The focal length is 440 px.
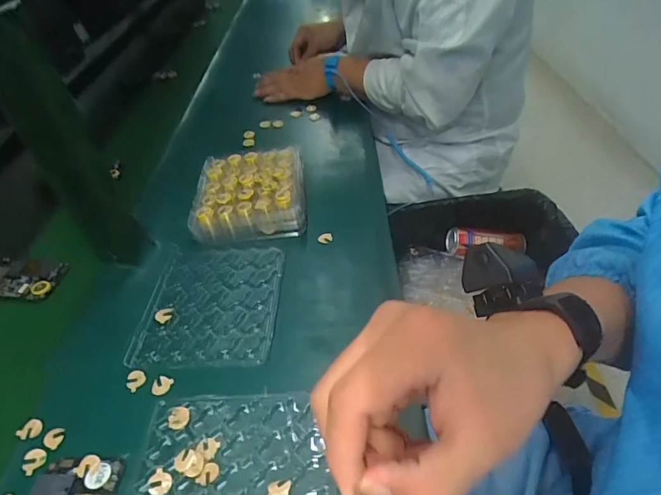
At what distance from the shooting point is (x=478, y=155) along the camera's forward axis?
2.951 ft

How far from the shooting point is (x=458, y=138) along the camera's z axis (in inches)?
34.35

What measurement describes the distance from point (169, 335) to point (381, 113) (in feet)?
1.877

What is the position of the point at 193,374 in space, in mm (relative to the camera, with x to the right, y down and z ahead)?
(-135, 125, 437)

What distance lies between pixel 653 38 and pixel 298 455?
4.290ft

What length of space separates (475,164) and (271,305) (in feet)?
1.992

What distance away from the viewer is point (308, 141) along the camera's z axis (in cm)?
76.8

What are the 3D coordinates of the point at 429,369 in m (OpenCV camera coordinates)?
(0.044, 0.055, 0.193)

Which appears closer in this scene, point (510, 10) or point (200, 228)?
point (200, 228)

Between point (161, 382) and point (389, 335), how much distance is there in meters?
0.312

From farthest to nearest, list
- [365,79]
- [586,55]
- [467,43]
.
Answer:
1. [586,55]
2. [365,79]
3. [467,43]

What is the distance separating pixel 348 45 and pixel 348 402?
3.233ft

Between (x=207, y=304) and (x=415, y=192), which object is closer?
(x=207, y=304)

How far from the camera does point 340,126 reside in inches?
31.20

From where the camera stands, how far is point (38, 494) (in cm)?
35.8

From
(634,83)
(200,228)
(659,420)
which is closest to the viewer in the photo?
(659,420)

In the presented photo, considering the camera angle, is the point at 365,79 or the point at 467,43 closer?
the point at 467,43

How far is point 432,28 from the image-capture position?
2.260 ft

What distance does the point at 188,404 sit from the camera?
0.407 meters

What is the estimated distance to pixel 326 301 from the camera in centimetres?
48.8

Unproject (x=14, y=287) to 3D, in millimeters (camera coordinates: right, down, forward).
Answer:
(-395, 50, 566)

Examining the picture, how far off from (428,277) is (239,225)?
1.213 feet

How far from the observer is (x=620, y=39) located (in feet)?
3.384
